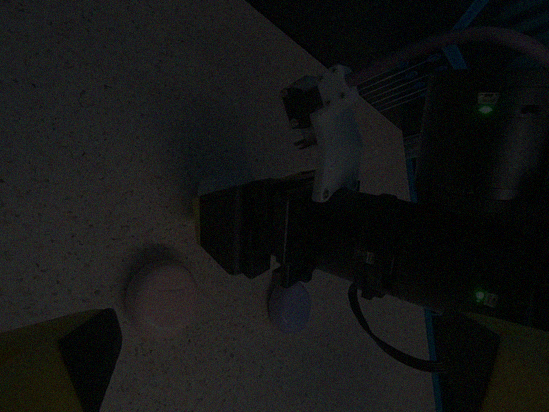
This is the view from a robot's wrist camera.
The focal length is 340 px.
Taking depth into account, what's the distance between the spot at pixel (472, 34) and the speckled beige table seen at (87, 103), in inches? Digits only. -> 9
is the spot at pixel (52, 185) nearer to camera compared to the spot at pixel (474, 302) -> no
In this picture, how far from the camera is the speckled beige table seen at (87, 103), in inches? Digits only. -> 8
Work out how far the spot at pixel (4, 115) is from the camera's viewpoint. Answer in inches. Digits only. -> 7
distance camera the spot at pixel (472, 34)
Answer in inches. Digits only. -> 6
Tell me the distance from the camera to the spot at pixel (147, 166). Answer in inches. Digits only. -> 9
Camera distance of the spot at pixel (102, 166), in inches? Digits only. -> 9
